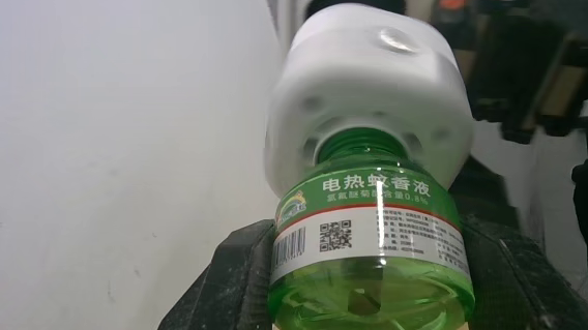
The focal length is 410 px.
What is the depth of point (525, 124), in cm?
13.4
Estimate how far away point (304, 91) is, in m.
0.091
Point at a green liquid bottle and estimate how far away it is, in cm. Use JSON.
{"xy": [371, 272], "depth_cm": 6.9}
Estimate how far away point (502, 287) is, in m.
0.071
